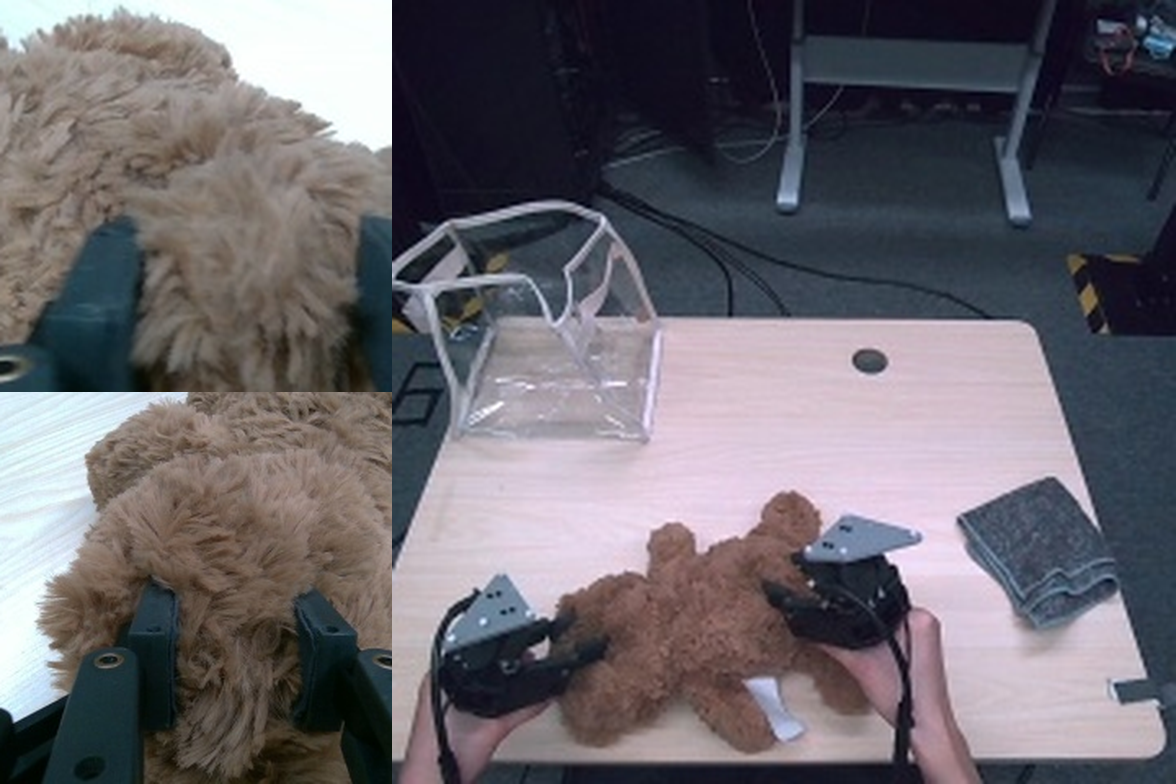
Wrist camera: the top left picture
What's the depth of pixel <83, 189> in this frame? That's 11.5 cm.
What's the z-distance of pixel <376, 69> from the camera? That's 30.9 cm.
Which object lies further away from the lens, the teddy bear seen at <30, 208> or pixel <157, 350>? My answer is the teddy bear seen at <30, 208>.
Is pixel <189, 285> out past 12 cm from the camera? no
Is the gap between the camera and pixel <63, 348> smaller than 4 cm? no
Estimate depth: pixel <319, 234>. 10.0 cm or so.
